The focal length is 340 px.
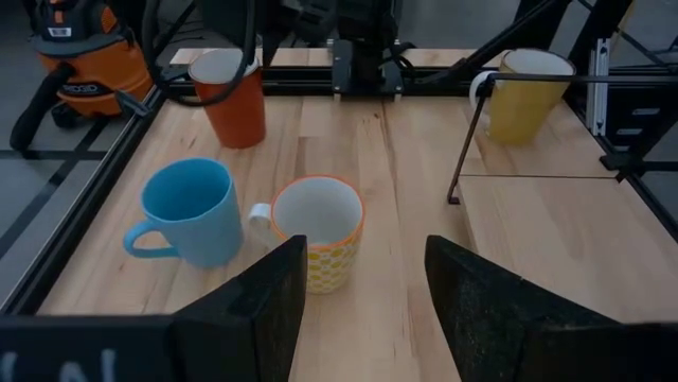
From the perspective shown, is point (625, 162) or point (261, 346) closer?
point (261, 346)

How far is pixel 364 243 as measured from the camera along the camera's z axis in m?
0.41

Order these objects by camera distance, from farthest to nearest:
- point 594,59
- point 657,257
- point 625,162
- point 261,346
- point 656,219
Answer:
point 594,59
point 625,162
point 656,219
point 657,257
point 261,346

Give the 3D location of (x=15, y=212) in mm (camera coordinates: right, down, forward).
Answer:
(-1533, 83, 1595)

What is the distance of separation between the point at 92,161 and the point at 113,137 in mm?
205

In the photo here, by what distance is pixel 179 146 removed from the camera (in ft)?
1.75

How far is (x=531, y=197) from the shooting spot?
0.40 m

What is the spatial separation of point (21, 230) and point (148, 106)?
1.50m

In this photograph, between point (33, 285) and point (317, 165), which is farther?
point (317, 165)

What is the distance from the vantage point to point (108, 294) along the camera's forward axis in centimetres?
36.7

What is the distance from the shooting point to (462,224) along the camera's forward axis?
17.02 inches

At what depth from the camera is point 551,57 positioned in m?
0.48

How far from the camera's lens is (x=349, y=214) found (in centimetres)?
32.3

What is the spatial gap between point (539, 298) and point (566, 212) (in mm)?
387

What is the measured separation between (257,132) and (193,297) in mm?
261

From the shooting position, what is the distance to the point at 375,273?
0.39 meters

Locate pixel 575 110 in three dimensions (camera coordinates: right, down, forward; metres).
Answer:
(0.409, -0.147, 0.594)
